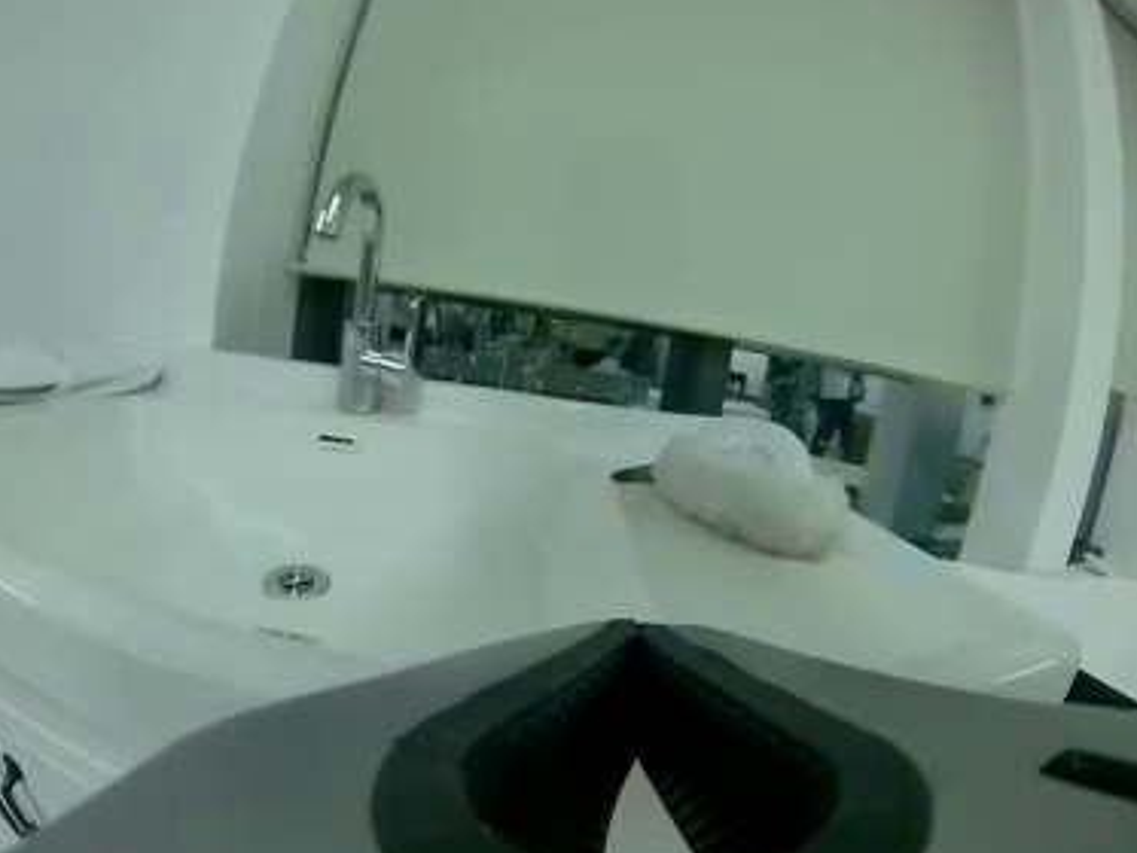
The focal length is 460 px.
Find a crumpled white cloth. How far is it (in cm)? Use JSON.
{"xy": [751, 488], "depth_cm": 35.0}
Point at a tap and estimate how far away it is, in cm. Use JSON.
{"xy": [361, 281], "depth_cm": 48.2}
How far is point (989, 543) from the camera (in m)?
0.969
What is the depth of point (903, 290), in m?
0.868
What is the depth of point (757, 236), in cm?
80.3
